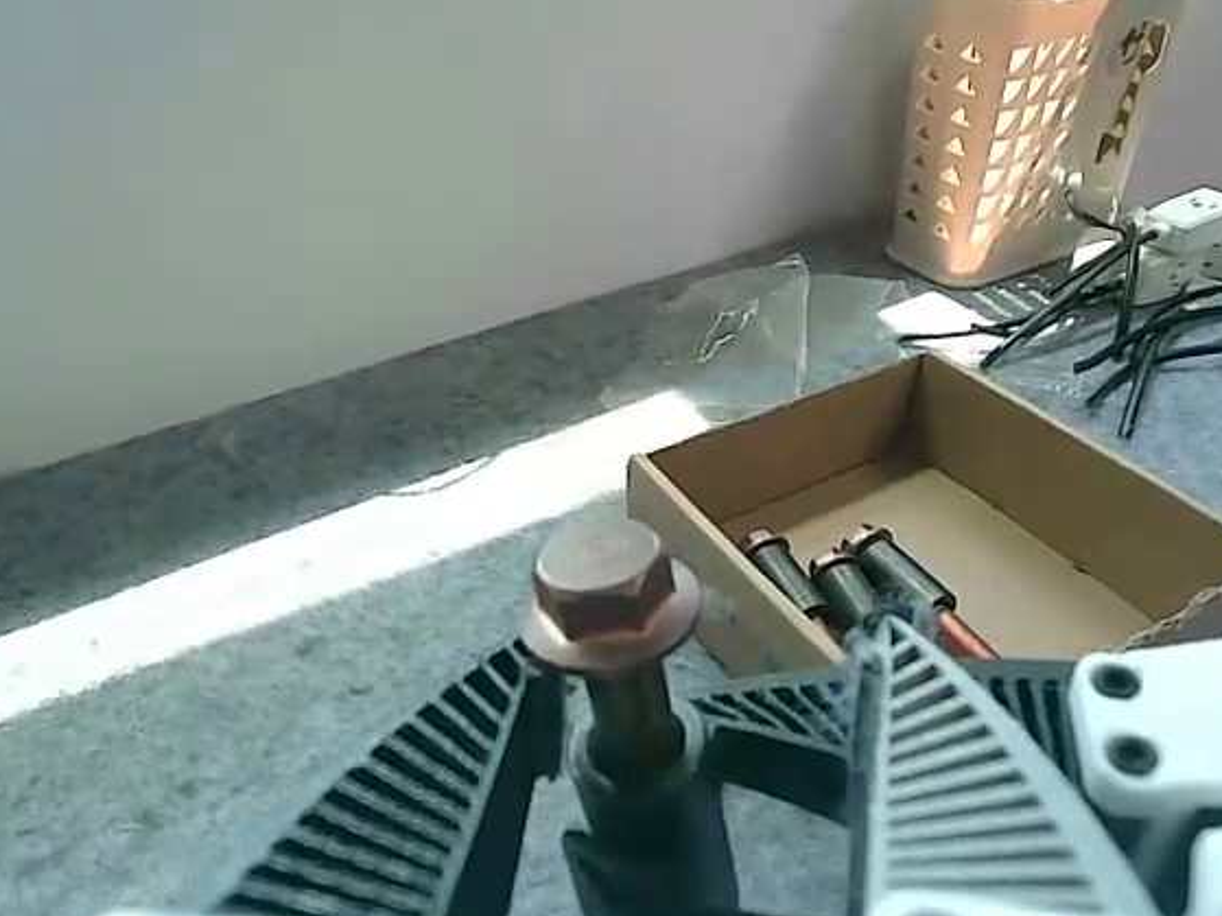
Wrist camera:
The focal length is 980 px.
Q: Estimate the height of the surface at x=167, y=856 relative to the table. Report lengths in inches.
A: 0.0
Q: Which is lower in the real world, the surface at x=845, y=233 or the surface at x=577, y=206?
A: surface at x=845, y=233
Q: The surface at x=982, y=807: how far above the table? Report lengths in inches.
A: 7.1
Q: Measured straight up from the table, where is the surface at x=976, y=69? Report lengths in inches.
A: 4.7
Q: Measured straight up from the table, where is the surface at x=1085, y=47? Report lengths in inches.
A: 5.0
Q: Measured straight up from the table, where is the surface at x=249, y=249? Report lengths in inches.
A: 3.0
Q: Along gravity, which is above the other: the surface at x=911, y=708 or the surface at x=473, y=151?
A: surface at x=911, y=708
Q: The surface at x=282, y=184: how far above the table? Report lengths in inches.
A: 4.0
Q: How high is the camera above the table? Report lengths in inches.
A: 10.4
